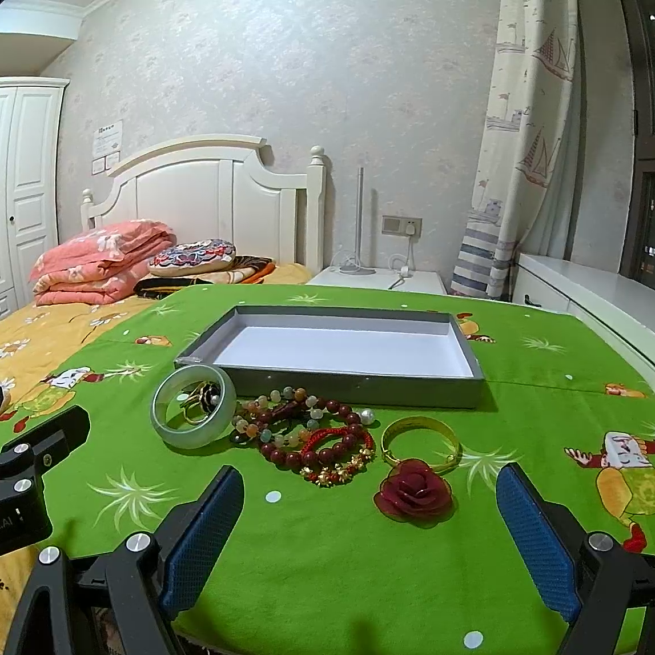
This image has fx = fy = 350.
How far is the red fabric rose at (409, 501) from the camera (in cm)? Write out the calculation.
True span: about 3.9 cm
Edges: (394, 519), (436, 473)
Span in the image = sqrt((436 - 394)^2 + (519 - 473)^2) = 62 px
Distance from the camera = focal length * true span / span in the image = 350 * 3.9 / 62 = 22.0 cm
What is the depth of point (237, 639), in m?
0.129
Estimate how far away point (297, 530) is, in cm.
19.6
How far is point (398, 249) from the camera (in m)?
1.515
